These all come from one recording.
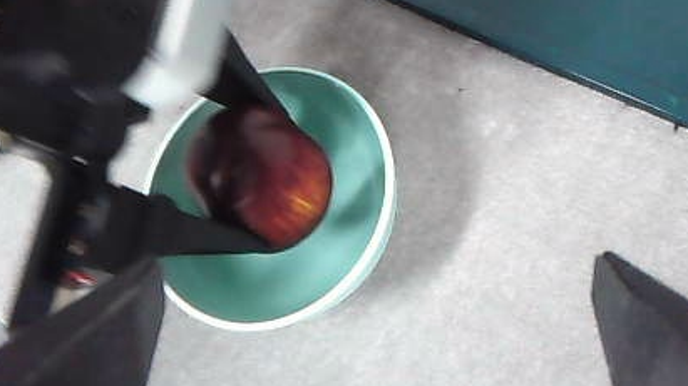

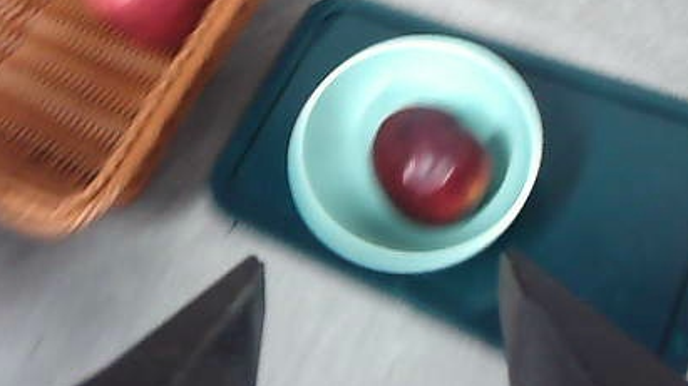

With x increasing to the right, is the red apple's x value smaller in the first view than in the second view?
yes
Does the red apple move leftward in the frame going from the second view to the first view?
yes
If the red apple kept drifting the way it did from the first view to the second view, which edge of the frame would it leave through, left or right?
right
